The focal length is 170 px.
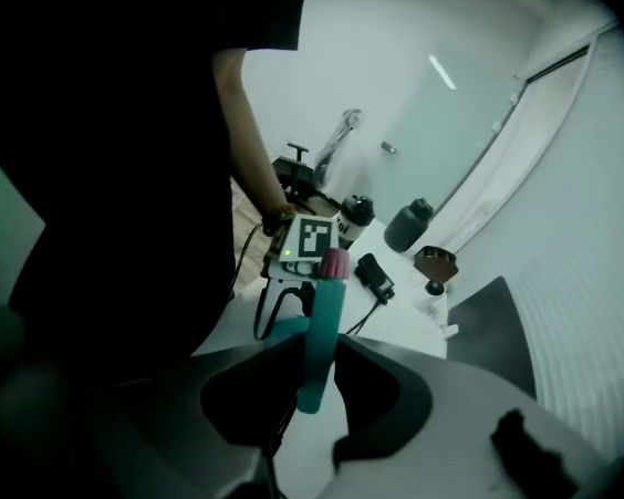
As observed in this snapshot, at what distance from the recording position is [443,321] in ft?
1.52

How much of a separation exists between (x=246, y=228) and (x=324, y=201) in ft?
4.12

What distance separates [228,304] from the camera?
1.049ft

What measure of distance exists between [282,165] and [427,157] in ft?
5.11

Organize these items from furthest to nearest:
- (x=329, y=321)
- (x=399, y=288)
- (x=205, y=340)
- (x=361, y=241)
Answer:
(x=361, y=241), (x=399, y=288), (x=205, y=340), (x=329, y=321)

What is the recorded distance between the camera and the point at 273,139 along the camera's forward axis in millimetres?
2259

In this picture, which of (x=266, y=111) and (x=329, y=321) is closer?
(x=329, y=321)

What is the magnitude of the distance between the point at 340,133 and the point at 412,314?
5.061 feet

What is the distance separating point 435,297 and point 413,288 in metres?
0.12

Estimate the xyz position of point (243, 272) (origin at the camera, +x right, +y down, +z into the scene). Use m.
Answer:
(-0.584, 0.198, 1.371)

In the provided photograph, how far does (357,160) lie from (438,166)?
93.2 centimetres

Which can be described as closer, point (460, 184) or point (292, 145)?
point (460, 184)

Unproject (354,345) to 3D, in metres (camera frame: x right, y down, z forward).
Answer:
(0.024, 0.054, 0.084)

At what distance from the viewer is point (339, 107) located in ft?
5.31

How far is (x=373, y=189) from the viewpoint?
1970 mm

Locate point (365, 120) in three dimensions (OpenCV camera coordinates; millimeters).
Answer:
(598, -1474, 1575)

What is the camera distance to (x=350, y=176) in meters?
2.04

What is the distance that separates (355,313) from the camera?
0.40 m

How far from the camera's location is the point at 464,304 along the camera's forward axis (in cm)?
43.5

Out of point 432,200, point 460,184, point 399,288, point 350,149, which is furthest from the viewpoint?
point 350,149

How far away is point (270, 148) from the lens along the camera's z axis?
2.37 m

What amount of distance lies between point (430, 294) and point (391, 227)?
1.090 ft

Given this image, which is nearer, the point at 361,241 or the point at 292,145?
the point at 361,241
